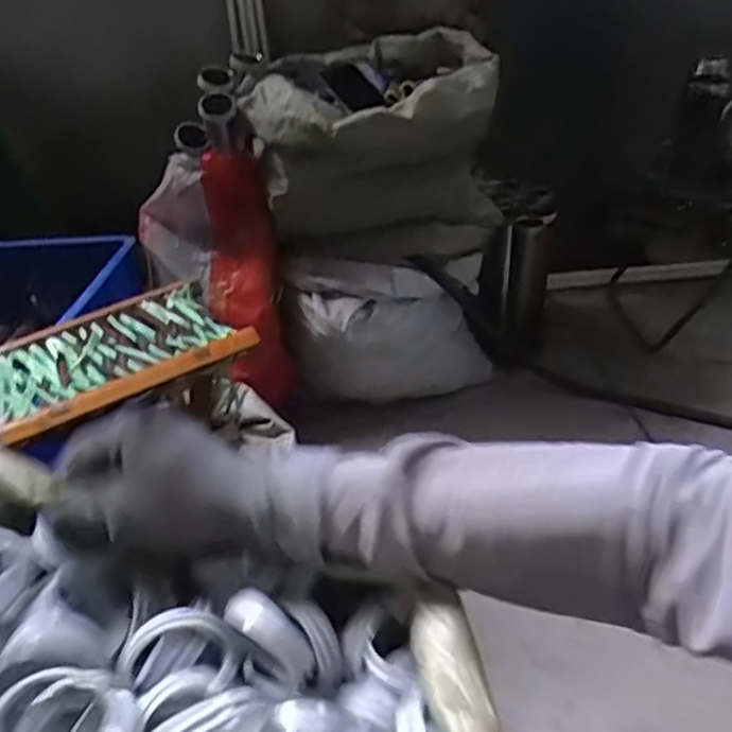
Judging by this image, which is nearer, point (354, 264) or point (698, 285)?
point (354, 264)

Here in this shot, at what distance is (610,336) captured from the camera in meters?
1.610

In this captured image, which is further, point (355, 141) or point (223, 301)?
point (223, 301)

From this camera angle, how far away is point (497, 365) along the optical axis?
1.566 meters

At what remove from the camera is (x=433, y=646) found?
35.0 centimetres

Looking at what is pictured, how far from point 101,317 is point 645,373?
122.8 centimetres

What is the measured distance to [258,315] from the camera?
133.5cm

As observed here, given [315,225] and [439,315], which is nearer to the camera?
[315,225]

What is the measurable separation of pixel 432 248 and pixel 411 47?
432 millimetres

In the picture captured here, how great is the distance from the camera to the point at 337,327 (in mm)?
1357

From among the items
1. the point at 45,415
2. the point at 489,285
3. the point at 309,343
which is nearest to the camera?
the point at 45,415

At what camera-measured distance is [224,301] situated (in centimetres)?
132.0

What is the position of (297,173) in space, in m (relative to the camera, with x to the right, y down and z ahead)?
(-0.119, -0.334, 1.181)

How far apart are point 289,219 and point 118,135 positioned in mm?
713

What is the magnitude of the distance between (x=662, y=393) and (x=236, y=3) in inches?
57.66

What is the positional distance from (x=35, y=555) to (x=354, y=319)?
96.1 cm

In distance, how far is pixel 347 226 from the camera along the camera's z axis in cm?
127.5

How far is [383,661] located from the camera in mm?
374

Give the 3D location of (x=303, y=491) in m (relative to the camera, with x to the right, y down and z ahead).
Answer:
(-0.035, 0.070, 0.379)

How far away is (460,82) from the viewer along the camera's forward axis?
1.143 meters

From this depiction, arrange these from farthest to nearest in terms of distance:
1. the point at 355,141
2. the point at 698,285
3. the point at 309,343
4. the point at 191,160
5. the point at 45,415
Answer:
the point at 698,285 → the point at 309,343 → the point at 191,160 → the point at 355,141 → the point at 45,415

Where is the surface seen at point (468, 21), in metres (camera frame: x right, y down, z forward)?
(0.240, -0.807, 1.595)

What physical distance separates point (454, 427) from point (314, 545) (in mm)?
1244
